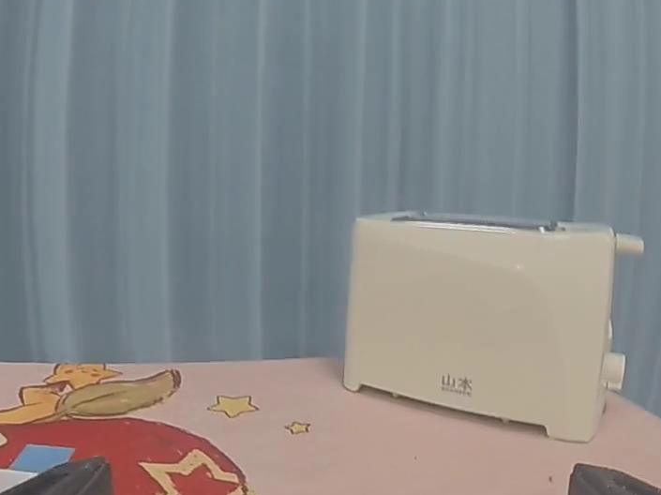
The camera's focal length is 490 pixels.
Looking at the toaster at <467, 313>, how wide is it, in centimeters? Around 21.8cm across.
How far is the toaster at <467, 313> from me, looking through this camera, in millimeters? 376mm from the camera.
